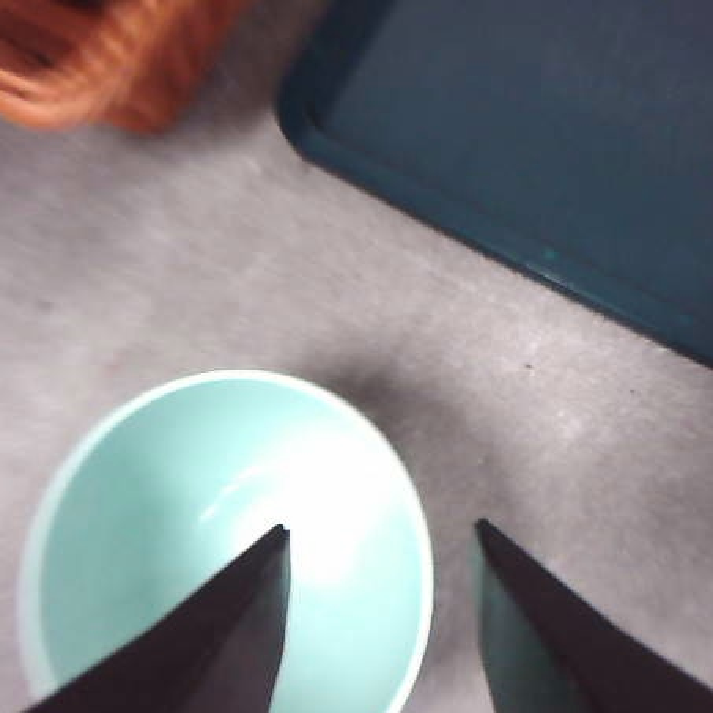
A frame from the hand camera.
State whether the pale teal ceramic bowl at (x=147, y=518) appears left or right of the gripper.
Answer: left
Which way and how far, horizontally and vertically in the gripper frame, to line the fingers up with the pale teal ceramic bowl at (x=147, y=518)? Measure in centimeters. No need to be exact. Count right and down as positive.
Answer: (-8, 6)
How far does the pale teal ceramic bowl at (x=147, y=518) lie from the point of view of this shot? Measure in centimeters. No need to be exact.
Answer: 24
